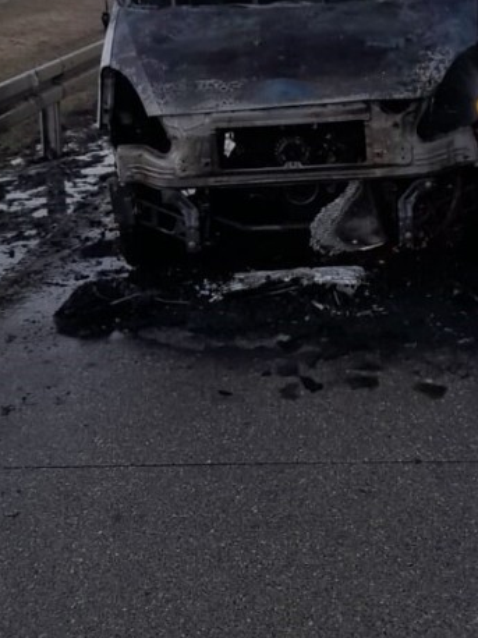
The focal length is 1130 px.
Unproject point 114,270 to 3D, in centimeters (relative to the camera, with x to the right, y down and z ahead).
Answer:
(-65, -26, 605)

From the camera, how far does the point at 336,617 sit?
301 cm

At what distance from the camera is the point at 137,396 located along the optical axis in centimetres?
449

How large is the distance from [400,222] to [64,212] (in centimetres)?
283

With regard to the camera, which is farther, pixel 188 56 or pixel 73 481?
pixel 188 56

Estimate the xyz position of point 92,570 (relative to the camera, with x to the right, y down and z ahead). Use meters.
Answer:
(-0.40, 0.68, 3.31)

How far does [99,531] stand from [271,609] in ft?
2.23

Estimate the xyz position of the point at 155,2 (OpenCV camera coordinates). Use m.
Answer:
(-0.48, -1.78, 6.24)

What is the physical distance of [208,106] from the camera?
5084mm

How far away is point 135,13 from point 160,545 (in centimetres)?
339

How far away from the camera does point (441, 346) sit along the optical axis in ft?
15.7

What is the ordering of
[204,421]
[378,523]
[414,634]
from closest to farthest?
[414,634], [378,523], [204,421]

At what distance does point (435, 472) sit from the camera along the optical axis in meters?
3.71

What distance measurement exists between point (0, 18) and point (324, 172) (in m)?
18.3

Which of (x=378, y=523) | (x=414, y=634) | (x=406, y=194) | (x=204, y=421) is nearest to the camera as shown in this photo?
(x=414, y=634)

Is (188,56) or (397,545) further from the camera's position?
(188,56)

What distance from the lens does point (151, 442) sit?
408 centimetres

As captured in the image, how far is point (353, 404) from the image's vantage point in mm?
4294

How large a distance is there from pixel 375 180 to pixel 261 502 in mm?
1989

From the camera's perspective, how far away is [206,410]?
4.33 m

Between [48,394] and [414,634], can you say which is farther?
[48,394]

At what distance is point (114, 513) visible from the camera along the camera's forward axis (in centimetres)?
361
